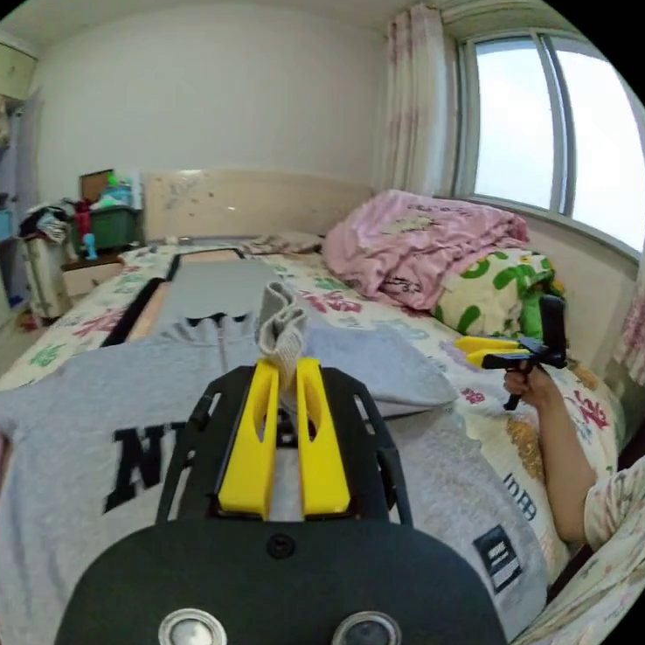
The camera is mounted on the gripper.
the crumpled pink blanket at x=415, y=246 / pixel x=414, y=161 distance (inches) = 65.3
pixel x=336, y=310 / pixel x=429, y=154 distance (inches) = 86.7
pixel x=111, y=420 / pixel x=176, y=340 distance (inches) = 13.5
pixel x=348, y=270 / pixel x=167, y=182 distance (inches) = 95.2
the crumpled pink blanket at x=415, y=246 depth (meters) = 1.303
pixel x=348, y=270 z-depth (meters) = 1.541
